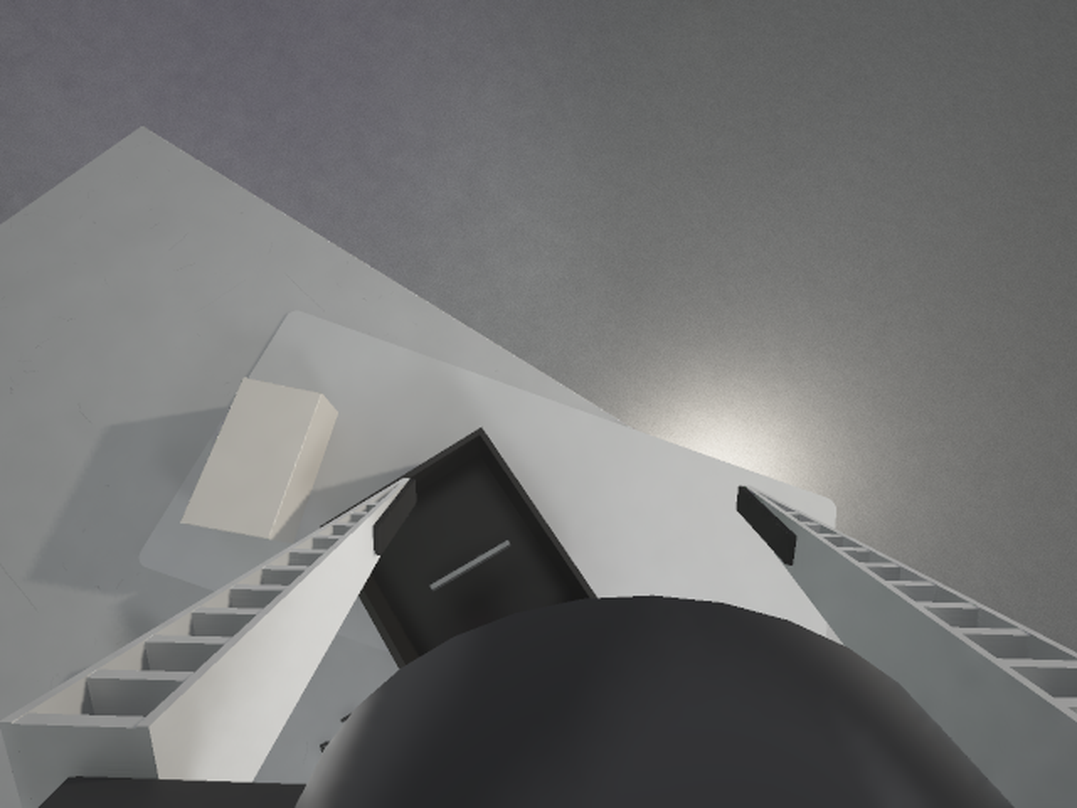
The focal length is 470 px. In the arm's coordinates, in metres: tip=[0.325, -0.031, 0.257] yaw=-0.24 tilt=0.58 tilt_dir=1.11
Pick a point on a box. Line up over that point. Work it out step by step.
Box: at (263, 462)
Where the gripper would land: (510, 546)
Offset right in the picture ≈ -0.213 m
Offset up in the picture ≈ 0.059 m
Picture right, in the arm's axes = (cos(yaw), sin(yaw)) = (cos(-0.24), sin(-0.24)) = (0.971, -0.238)
Picture up, in the arm's axes = (-sin(yaw), cos(yaw)) = (0.238, 0.971)
Move = offset right × picture right + offset up × picture up = -0.213 × (0.971, -0.238) + 0.059 × (0.238, 0.971) = (-0.193, 0.108) m
Target = tip + move = (0.325, -0.031) + (-0.193, 0.108) = (0.132, 0.077) m
Distance to move = √((-0.193)² + 0.108²) = 0.221 m
Already lined up (within 0.02 m)? 0.221 ≥ 0.02, so no
